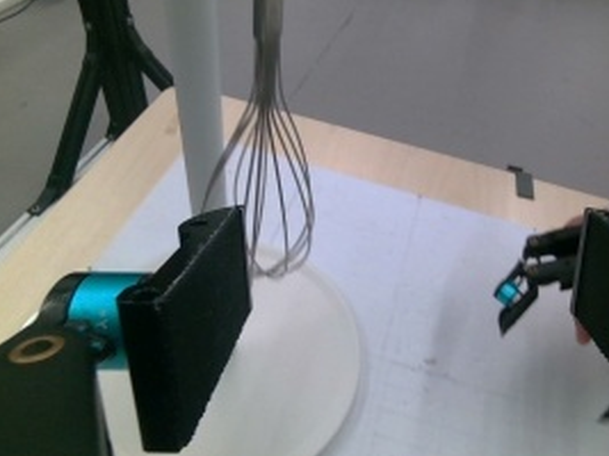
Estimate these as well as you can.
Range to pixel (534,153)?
About 161.2 centimetres from the camera.
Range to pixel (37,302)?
About 42.2 centimetres from the camera.
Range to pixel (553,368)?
About 39.9 centimetres from the camera.
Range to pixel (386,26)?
About 211.6 centimetres from the camera.
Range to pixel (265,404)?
About 35.4 centimetres from the camera.
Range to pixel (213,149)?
About 24.3 centimetres from the camera.
